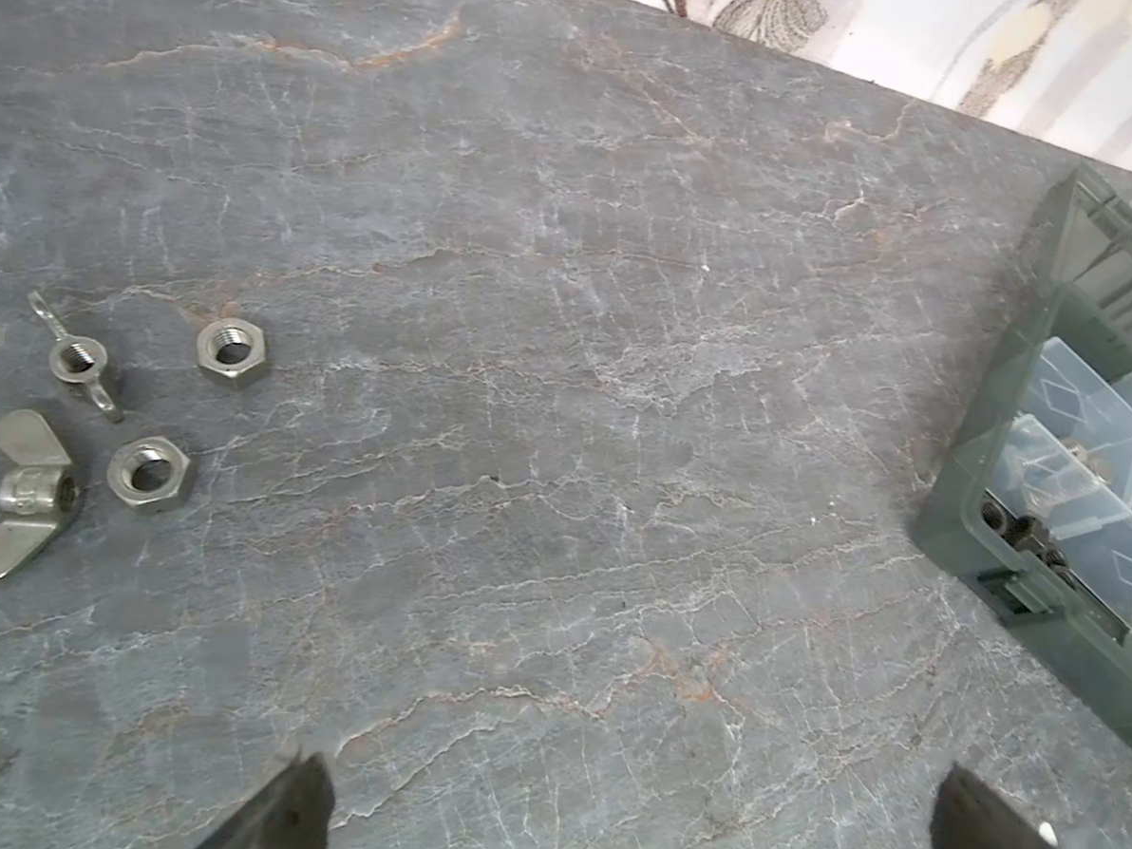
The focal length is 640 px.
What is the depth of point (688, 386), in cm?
33.6
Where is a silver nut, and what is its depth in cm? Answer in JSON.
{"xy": [150, 469], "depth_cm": 24.0}
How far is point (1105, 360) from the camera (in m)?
0.412
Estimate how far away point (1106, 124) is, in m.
0.575
